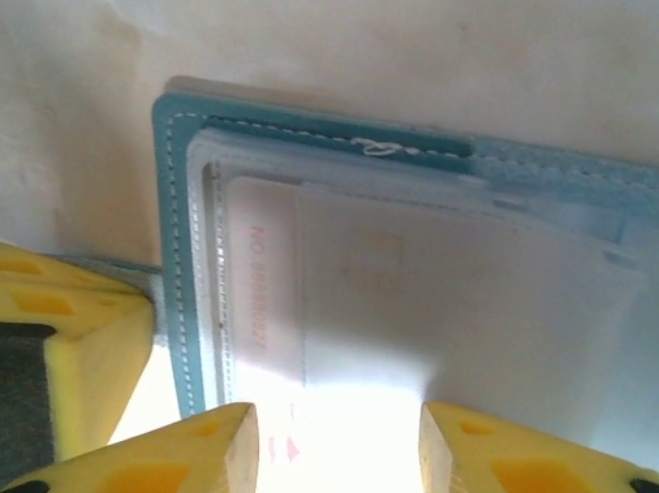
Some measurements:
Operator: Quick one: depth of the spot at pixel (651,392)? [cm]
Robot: 8.2
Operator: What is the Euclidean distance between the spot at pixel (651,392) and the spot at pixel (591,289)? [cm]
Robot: 2.3
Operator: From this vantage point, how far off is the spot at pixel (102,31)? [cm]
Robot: 9.4
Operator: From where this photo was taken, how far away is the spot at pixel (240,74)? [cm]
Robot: 8.8
